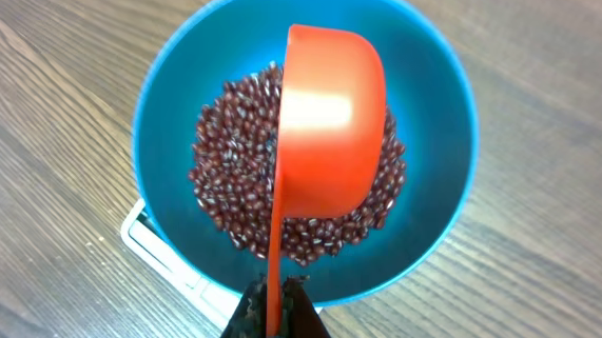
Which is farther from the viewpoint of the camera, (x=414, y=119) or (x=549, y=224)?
(x=549, y=224)

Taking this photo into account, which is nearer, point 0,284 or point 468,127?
point 468,127

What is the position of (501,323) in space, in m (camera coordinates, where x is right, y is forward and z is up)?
(0.139, 0.241, -0.108)

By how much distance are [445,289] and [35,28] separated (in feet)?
1.36

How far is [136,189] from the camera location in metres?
0.27

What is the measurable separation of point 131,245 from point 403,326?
20.7cm

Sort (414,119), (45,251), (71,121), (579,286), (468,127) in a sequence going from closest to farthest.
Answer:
(468,127) → (414,119) → (579,286) → (45,251) → (71,121)

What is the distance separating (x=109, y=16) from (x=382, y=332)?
1.151ft

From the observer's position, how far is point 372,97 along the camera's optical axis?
107 millimetres

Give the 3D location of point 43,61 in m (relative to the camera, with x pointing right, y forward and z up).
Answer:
(-0.234, 0.298, 0.098)

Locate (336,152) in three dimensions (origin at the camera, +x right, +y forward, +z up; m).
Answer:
(0.011, 0.103, 0.005)

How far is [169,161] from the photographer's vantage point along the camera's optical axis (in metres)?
0.19

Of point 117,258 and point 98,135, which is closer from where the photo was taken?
point 117,258

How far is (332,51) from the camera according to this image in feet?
0.35

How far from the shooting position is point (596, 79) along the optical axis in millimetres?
271

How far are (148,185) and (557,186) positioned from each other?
27.8cm

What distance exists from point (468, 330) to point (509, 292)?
3.9 centimetres

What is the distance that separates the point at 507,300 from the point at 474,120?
15.3 centimetres

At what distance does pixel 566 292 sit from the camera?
0.24 metres

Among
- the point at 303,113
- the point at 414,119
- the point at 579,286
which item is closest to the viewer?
the point at 303,113

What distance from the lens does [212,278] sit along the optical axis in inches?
6.12

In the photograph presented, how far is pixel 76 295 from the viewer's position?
258mm

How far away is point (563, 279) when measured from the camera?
24.4cm
